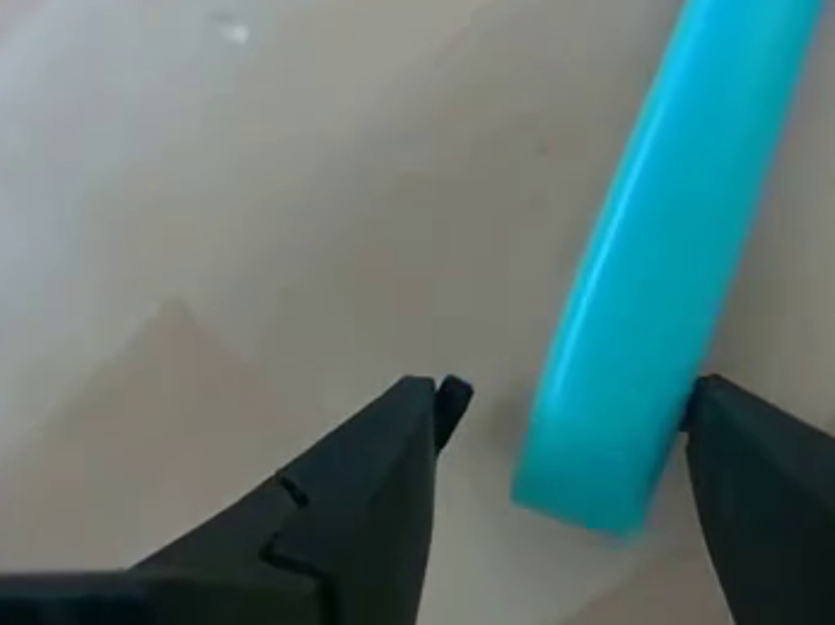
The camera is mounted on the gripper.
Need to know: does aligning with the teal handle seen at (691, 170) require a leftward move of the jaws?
no
